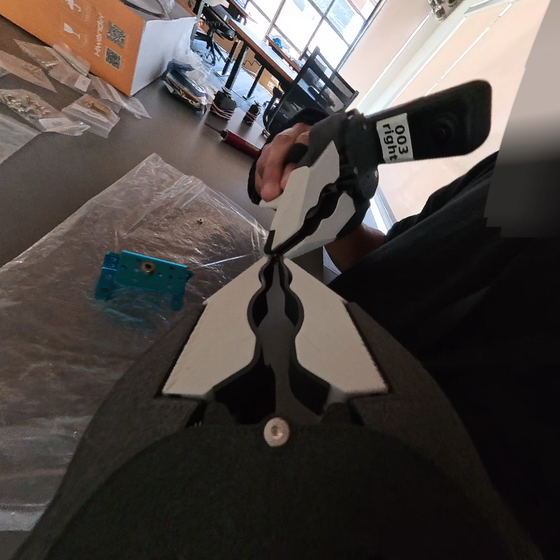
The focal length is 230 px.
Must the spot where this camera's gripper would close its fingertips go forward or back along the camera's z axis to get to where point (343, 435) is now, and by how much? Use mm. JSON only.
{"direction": "back", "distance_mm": 102}

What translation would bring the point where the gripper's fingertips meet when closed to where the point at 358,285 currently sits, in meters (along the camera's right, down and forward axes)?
(0.105, 0.022, 0.161)

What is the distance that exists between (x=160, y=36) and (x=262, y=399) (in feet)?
1.610

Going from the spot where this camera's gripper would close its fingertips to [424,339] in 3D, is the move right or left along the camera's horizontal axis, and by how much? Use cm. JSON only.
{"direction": "right", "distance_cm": 14.1}

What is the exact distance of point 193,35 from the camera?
0.499 metres

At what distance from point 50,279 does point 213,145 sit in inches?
13.09

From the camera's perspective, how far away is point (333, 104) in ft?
6.207

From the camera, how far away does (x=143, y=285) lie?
0.154 metres

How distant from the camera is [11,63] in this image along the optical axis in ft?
0.747

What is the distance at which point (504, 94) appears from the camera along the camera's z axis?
7.456ft

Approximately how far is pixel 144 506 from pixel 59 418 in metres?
0.123

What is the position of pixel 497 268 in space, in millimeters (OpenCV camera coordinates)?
(188, -10, 203)

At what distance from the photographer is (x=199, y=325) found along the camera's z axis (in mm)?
84

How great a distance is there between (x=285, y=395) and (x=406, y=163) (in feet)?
12.194

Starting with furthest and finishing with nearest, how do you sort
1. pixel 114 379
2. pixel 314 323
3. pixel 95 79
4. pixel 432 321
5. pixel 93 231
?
pixel 95 79, pixel 432 321, pixel 93 231, pixel 114 379, pixel 314 323

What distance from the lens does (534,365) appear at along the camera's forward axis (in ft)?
0.532

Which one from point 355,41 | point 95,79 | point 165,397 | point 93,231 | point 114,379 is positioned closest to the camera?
point 165,397

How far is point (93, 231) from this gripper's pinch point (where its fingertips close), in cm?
15.3

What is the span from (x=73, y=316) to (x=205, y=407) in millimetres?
141

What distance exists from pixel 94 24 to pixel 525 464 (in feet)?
1.855

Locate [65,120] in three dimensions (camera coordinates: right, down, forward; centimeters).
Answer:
(-20.9, -15.6, 22.9)

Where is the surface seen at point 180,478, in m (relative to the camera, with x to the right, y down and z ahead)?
(-0.019, 0.038, 0.045)

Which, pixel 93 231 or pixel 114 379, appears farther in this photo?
pixel 93 231

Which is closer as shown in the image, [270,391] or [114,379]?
[114,379]

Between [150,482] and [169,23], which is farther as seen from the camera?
[169,23]

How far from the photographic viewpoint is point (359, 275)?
320 mm

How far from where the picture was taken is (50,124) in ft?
0.708
